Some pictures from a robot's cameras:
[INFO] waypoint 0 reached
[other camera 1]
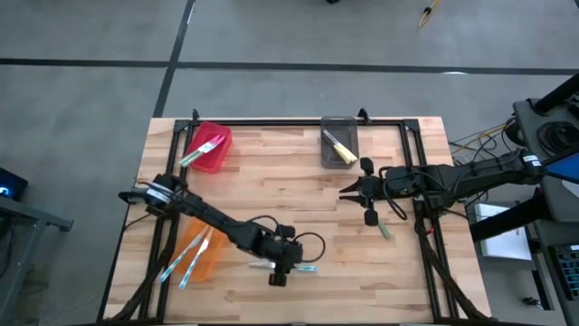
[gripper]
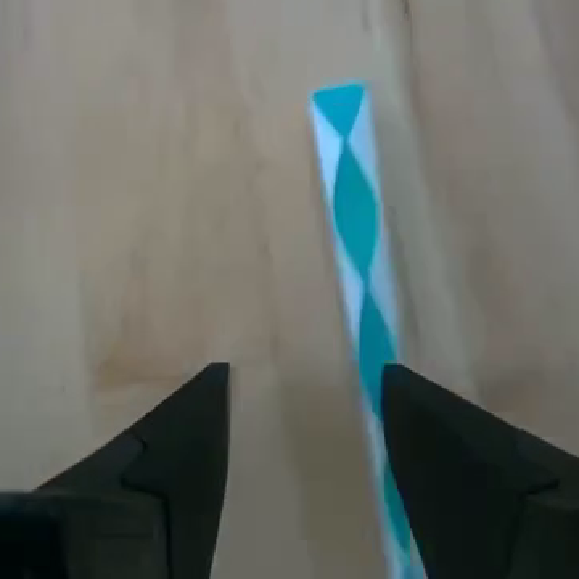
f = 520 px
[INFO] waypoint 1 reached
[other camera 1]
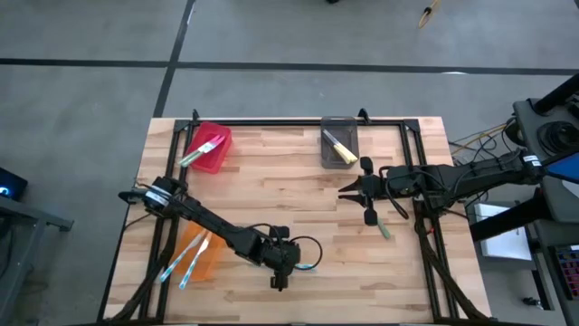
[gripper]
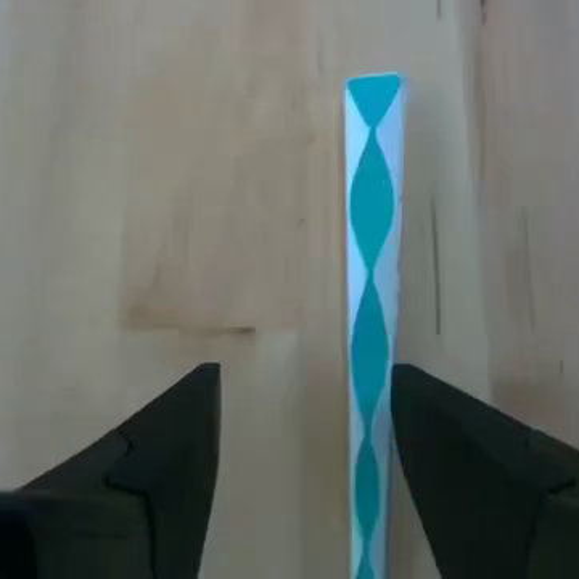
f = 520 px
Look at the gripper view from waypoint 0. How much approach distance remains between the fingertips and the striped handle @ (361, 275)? In the gripper's forward direction, the gap from the tips to the striped handle @ (361, 275) measures 2.2 cm.
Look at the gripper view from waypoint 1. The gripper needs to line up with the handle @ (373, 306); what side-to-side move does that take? Compared with the fingertips, the handle @ (373, 306) sits off to the side by 1.6 cm right.
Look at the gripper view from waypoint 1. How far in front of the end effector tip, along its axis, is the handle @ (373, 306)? The approach-axis offset between the TCP and the handle @ (373, 306) is 1.4 cm.
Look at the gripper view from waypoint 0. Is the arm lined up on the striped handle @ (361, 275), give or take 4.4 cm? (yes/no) yes
